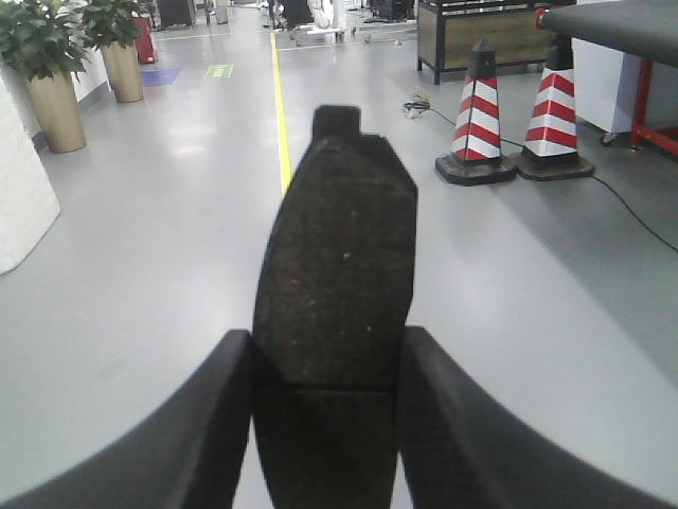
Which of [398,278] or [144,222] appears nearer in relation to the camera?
[398,278]

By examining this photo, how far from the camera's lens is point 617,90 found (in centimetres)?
275.1

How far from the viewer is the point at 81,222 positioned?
2575 millimetres

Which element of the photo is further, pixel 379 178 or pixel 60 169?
pixel 60 169

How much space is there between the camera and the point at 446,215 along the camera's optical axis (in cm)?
236.3

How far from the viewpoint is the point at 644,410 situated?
1346mm

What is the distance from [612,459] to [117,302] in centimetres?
162.3

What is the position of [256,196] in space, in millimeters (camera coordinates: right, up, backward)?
(-364, 181, -2673)

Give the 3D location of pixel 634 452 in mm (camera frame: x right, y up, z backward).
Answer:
(721, -519, -1242)

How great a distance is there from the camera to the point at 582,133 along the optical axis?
3156 millimetres

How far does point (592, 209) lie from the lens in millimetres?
2323

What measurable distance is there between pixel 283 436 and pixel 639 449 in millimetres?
1419

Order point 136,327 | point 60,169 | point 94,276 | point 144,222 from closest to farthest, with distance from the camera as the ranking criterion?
point 136,327 → point 94,276 → point 144,222 → point 60,169

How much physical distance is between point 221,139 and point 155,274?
1.687 metres

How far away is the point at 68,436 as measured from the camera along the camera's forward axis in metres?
1.393

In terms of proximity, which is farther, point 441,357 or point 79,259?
point 79,259

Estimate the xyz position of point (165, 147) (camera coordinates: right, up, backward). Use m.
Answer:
(-1.085, 0.563, -3.509)

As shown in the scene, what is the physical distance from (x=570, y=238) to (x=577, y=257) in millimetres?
154

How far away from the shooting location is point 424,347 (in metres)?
0.118

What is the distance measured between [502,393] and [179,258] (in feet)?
4.479

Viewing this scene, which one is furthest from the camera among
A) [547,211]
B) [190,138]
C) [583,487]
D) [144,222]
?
[190,138]

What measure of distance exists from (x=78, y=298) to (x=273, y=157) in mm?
1518

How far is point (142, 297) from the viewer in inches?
76.59
